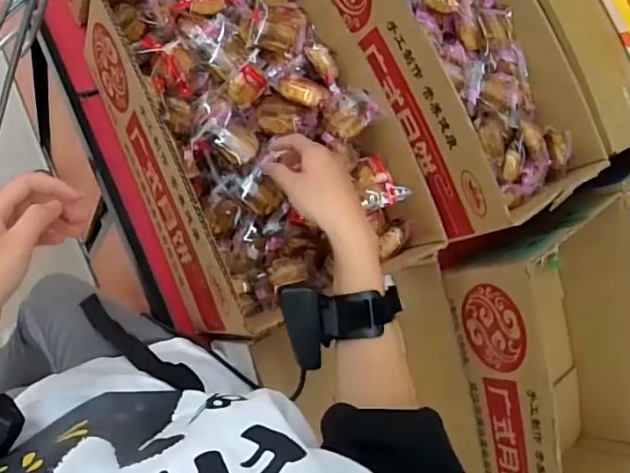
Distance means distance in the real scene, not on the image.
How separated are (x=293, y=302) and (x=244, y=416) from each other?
0.605 ft

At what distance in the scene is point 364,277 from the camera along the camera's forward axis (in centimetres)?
42.4

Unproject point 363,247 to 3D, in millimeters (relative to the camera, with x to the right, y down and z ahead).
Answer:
(39, 8, 429)

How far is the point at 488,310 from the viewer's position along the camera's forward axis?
609 mm

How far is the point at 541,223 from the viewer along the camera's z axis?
662 millimetres

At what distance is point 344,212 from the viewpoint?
442 mm

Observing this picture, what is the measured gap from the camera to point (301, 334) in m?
0.44

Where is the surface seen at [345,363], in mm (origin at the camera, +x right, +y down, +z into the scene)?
(27, 100, 431)

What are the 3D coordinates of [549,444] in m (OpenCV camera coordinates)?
(0.292, 0.218, 0.556)

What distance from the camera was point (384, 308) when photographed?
42.3 cm

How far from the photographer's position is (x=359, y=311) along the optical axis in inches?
16.72

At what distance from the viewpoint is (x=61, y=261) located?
3.976ft

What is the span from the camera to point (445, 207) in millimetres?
605
